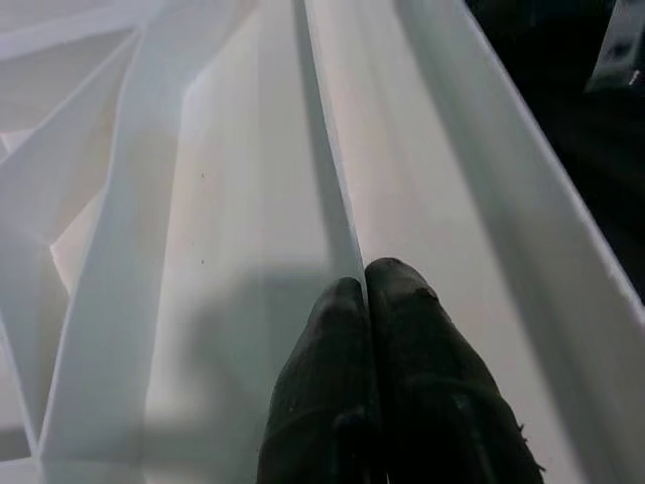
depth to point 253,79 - 18.0 cm.
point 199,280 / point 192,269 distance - 0.5 cm.
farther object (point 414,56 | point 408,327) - Point 414,56.
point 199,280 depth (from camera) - 13.8 cm.
